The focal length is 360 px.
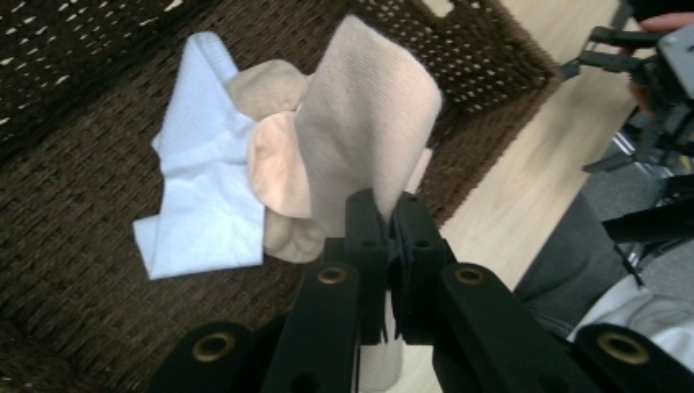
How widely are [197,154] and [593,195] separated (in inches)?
51.55

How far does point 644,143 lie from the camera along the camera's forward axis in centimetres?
32.7

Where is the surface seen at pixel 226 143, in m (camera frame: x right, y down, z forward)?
(-0.094, -0.042, 0.282)

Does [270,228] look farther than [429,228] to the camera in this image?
Yes

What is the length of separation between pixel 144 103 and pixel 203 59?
0.063 metres

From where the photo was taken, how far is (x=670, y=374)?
1.97 inches

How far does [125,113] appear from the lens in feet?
0.919

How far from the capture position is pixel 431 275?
7.9 centimetres

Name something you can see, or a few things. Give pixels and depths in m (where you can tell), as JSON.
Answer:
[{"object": "white cloth", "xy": [203, 189], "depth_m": 0.284}, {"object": "beige cloth", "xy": [369, 123]}]

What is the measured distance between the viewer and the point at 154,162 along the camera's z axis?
28.2 centimetres

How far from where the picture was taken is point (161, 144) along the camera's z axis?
0.265m

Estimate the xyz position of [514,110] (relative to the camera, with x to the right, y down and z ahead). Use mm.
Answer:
(126, -64, 263)

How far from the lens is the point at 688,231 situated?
19.96 inches

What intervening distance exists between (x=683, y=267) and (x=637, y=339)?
165.0 cm

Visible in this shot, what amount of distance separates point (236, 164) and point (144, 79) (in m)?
0.103

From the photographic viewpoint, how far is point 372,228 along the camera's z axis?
0.286 feet

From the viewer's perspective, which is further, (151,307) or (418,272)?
(151,307)

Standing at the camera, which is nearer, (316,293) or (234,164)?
(316,293)
